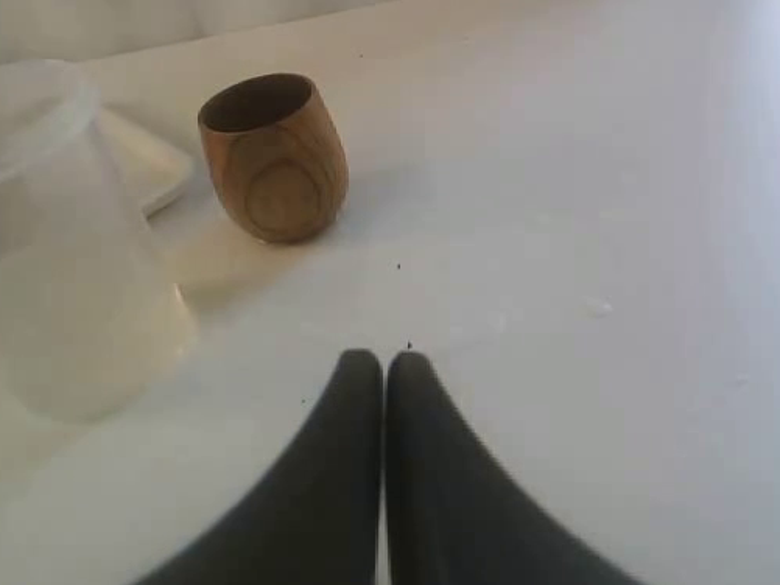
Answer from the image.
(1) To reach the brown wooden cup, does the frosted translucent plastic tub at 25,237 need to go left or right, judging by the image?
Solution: Right.
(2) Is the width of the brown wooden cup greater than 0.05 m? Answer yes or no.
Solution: Yes.
